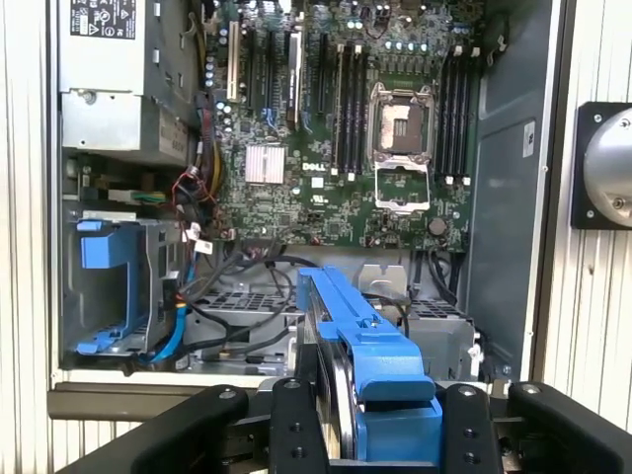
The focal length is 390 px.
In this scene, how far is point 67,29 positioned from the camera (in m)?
0.307

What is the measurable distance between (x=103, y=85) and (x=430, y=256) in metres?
0.391

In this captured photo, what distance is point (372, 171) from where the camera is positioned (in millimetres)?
471

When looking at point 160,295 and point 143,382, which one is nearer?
point 143,382

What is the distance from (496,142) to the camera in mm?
424

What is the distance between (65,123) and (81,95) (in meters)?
0.027

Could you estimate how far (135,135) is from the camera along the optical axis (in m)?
0.316

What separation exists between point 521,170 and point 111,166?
1.277 ft

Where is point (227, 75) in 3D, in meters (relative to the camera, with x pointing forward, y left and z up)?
(0.454, 0.103, 0.195)

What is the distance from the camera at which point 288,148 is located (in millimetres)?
467

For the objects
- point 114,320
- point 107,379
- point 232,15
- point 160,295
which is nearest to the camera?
point 107,379

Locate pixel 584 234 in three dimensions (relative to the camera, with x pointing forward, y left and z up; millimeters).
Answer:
(516, -358, 11)

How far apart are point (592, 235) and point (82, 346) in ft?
1.988

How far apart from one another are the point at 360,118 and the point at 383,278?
19.6 centimetres

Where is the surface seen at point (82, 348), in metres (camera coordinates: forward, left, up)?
(0.328, 0.198, -0.090)

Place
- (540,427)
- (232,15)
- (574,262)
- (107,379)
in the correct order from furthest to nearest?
(574,262), (232,15), (107,379), (540,427)

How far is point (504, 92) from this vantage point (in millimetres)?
417

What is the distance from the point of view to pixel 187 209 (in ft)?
1.375

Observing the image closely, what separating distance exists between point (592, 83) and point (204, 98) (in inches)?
19.04

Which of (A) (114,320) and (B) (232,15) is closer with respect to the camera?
(A) (114,320)

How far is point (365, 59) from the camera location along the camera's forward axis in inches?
17.98

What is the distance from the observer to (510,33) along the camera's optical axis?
40.6 cm

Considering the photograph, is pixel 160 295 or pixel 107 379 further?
pixel 160 295
